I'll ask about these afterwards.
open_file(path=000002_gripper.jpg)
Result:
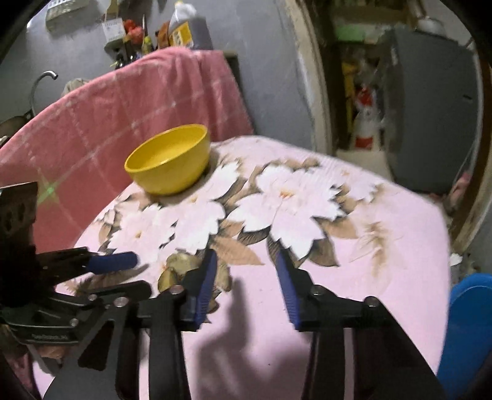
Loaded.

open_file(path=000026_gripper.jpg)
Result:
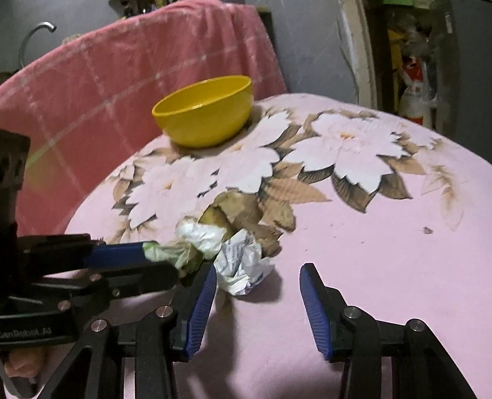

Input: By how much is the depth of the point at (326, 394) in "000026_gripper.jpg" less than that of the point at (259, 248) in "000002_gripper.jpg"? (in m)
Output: 0.094
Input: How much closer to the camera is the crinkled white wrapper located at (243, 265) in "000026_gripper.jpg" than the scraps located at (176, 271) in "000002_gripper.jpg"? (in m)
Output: 0.027
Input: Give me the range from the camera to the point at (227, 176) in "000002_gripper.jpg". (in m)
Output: 0.241
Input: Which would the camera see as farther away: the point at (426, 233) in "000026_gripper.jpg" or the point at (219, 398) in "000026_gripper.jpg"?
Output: point at (426, 233) in "000026_gripper.jpg"
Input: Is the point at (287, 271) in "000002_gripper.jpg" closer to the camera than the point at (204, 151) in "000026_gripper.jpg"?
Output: Yes.
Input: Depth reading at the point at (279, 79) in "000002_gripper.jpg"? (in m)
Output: 0.479
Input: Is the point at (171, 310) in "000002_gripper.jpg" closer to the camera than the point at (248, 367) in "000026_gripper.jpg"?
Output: Yes.
